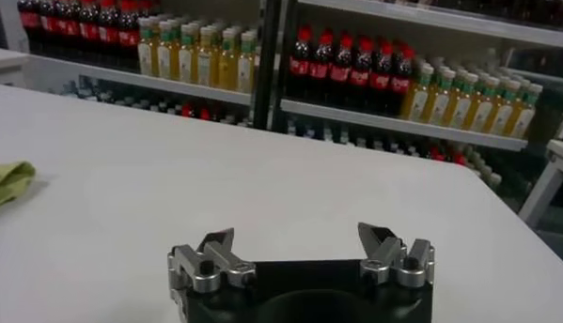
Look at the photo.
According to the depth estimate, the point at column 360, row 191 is 48.7 centimeters from the camera.
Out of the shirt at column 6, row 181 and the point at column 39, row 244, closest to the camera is the point at column 39, row 244.
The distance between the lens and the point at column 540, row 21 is 96.4 centimeters.
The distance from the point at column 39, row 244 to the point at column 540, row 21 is 135.4 centimeters.
